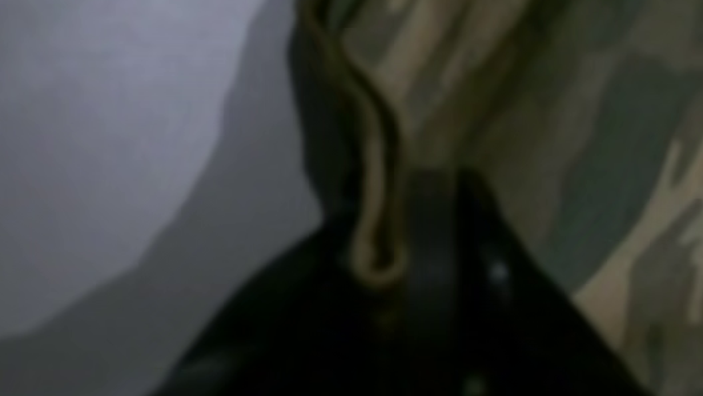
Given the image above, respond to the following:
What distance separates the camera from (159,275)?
105 millimetres

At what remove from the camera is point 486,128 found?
0.120 meters

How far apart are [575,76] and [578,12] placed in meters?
0.011

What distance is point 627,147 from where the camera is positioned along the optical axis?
0.420 feet

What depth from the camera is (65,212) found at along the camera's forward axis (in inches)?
4.08

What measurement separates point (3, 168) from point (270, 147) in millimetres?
36

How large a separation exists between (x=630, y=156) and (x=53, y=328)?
3.86 inches

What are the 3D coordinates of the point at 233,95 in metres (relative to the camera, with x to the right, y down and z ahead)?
(-0.017, -0.015, 0.111)

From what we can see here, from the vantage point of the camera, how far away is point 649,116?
13.0 centimetres

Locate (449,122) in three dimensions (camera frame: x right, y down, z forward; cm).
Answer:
(1.6, -1.2, 11.7)

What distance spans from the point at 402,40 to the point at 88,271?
0.191ft

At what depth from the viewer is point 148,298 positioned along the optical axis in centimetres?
10.4

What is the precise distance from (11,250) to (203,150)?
0.029 meters

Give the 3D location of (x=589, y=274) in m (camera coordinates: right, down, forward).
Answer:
(0.042, 0.013, 0.124)

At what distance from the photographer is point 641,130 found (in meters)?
0.129

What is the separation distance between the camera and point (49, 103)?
4.16 inches

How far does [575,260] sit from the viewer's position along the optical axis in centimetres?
12.4
